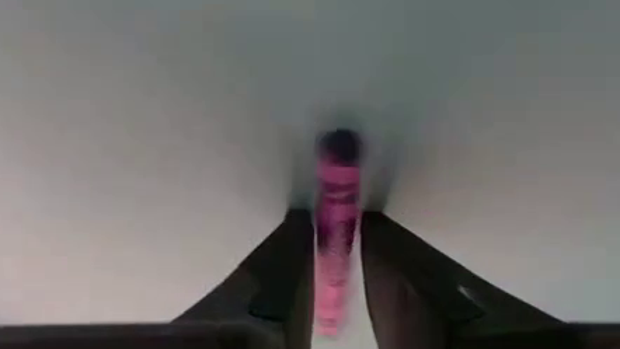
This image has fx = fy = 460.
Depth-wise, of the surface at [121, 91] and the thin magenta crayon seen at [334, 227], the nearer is the surface at [121, 91].
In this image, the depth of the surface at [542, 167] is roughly 8.9 cm.
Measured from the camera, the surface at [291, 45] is 7.5 cm away.
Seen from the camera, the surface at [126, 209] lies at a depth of 11.3 cm.
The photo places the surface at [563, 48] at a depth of 7.0 cm.
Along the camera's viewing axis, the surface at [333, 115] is 8.5 cm out.
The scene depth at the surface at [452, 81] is 7.6 cm.
